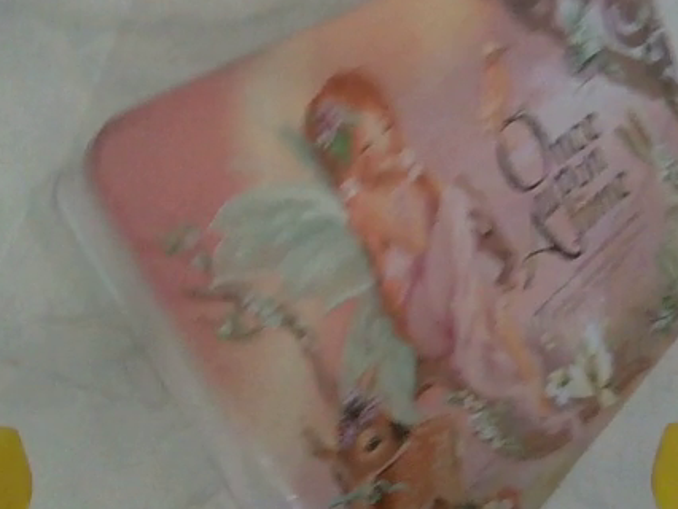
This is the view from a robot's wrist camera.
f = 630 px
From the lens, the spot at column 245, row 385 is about 16.1 centimetres away.
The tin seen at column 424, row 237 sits 19.4 centimetres from the camera.
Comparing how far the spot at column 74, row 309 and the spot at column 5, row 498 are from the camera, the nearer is the spot at column 5, row 498.
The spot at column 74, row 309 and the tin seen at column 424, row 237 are 12.5 centimetres apart.
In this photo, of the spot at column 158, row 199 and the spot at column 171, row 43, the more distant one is the spot at column 171, row 43.
